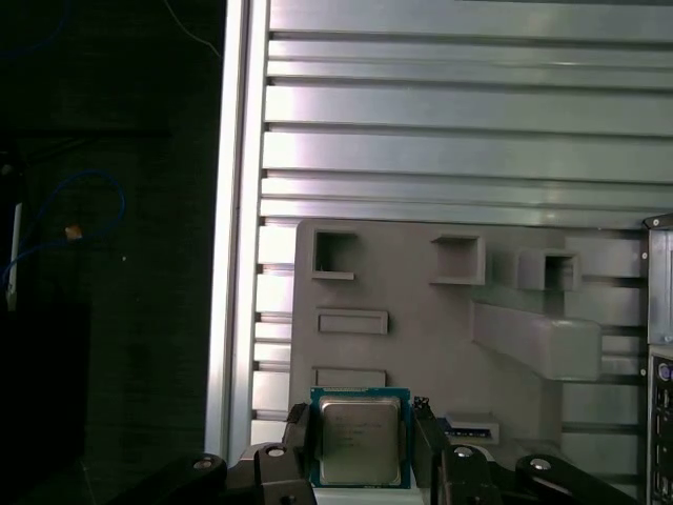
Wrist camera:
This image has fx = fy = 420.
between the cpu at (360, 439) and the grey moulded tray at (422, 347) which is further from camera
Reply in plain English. The farther one is the grey moulded tray.
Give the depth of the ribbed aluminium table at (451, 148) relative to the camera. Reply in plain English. Maybe 34.7 centimeters.
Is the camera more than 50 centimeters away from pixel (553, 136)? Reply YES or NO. NO
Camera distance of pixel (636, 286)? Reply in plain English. 34.1 centimeters, roughly.
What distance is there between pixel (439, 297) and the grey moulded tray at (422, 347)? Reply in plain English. approx 4.3 centimeters
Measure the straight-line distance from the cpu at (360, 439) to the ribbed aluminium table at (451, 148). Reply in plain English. Estimated: 26.6 centimeters.
